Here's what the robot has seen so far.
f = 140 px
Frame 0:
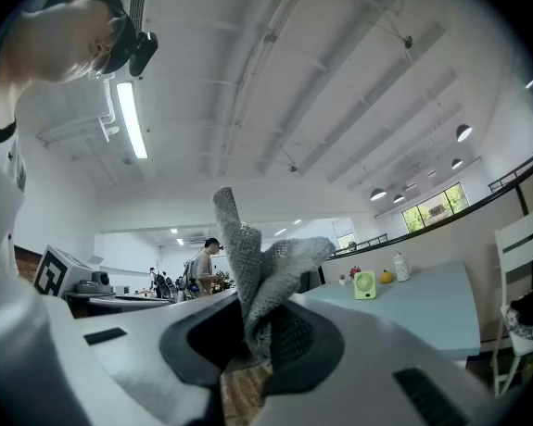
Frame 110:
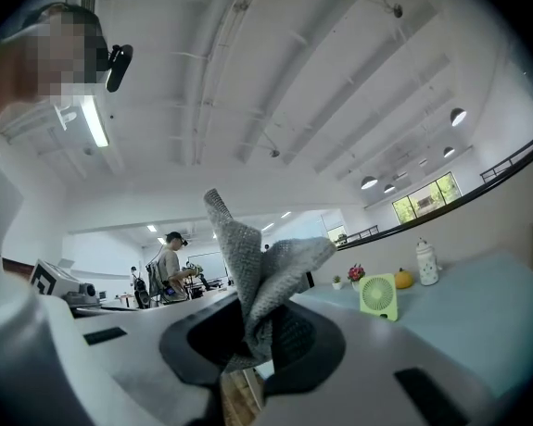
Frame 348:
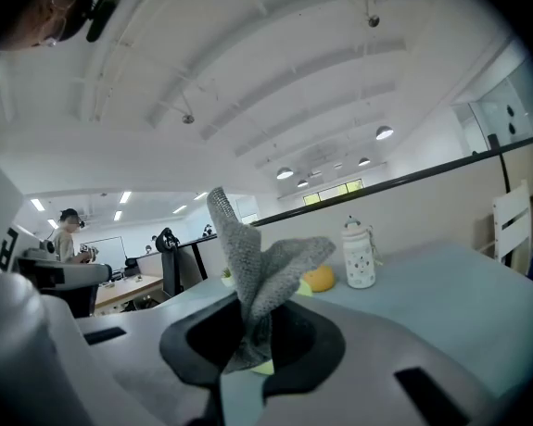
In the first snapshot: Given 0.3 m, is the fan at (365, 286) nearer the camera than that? Nope.
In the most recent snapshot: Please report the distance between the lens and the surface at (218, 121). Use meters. 3.01 m.
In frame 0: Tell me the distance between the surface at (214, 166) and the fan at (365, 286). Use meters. They're about 3.14 m apart.
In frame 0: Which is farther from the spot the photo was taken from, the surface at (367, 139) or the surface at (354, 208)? Probably the surface at (354, 208).
